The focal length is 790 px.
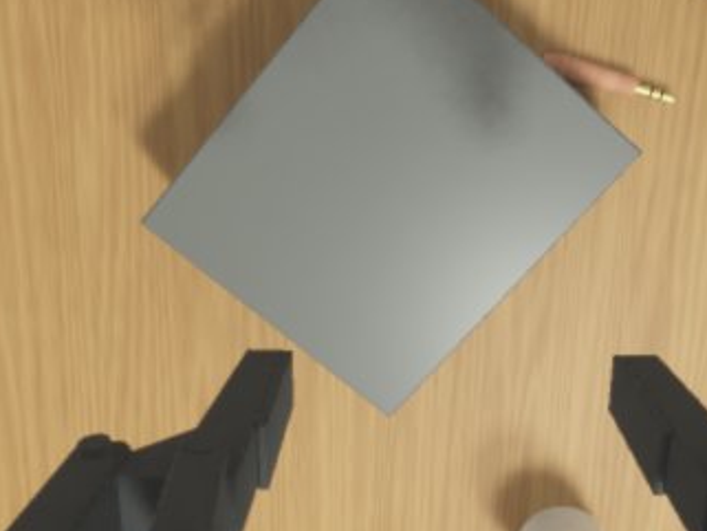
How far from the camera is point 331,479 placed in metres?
0.304

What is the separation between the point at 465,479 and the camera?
301 mm

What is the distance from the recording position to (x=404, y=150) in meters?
0.224

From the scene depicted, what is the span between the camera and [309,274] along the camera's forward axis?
0.237m

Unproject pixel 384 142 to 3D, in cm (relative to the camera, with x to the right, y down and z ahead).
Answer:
(0.9, -3.5, 22.4)

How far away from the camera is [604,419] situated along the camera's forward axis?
0.290 meters

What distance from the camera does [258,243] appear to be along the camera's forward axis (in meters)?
0.235

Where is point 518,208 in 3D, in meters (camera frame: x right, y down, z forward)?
(0.048, -0.017, 0.227)

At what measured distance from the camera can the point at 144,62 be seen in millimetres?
263

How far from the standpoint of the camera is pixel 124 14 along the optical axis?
25.9 cm
